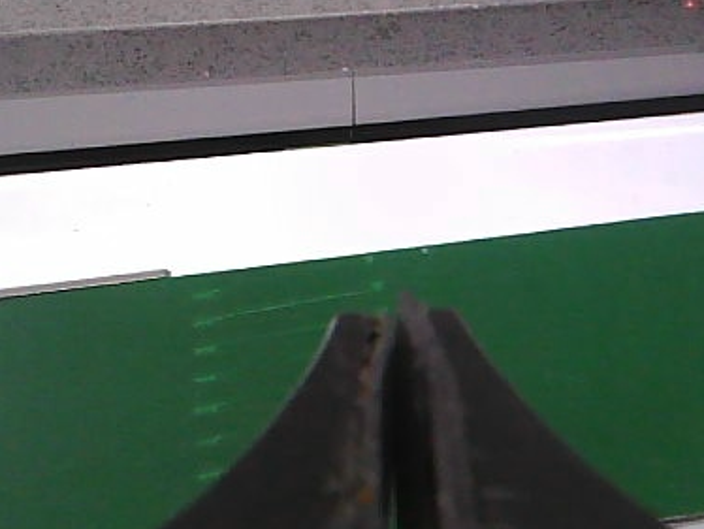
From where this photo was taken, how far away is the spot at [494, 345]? About 14.8 inches
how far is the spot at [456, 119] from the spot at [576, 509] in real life About 21.9 inches
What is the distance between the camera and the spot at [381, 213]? About 21.6 inches
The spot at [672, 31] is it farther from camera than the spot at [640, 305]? Yes
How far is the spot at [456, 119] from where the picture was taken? About 24.1 inches
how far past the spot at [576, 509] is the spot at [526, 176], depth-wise About 19.7 inches
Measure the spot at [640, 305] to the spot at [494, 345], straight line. About 2.6 inches
